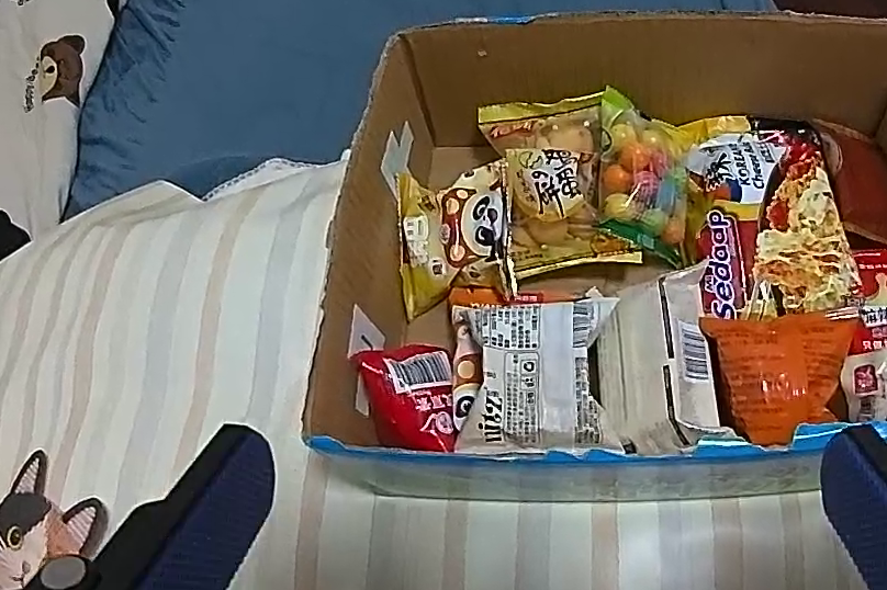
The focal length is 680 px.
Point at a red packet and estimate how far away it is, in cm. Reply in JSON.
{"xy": [412, 381], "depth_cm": 29.0}
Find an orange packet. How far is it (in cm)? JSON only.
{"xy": [779, 375], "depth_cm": 29.7}
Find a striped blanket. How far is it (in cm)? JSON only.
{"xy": [154, 320], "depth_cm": 35.2}
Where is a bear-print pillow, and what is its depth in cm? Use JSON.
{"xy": [0, 134], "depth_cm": 77.1}
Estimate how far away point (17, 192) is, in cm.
74.7
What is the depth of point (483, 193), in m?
0.351
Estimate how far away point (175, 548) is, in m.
0.076
